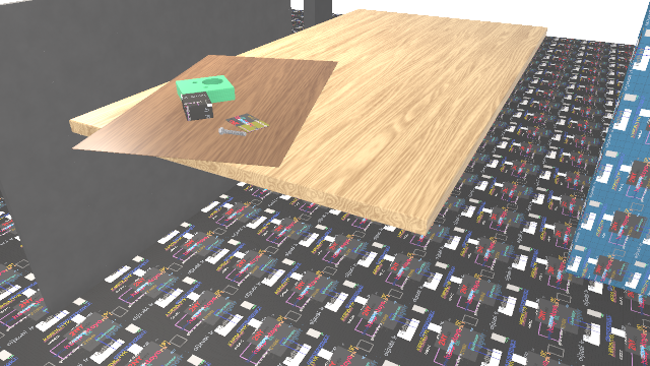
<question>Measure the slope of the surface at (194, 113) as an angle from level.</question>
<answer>Roughly 90 degrees</answer>
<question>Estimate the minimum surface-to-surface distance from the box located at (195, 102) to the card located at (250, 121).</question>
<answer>Roughly 29 mm</answer>
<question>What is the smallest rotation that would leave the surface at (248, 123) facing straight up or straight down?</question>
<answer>Roughly 0 degrees</answer>
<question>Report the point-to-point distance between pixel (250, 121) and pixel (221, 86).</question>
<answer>Roughly 157 mm</answer>
